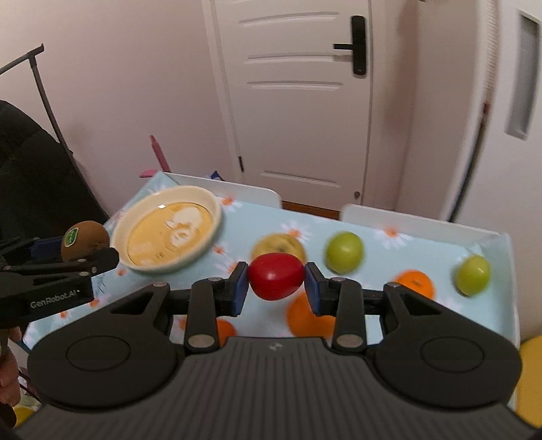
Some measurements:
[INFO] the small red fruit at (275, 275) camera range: 12.5 centimeters
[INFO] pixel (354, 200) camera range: 140.8 centimeters
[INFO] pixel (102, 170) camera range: 76.7 centimeters
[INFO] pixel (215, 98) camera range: 129.2 centimeters
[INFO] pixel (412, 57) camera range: 80.2 centimeters
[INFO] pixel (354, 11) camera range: 77.6 centimeters
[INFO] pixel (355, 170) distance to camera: 128.3 centimeters
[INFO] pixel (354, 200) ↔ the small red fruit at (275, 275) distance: 136.5 centimeters
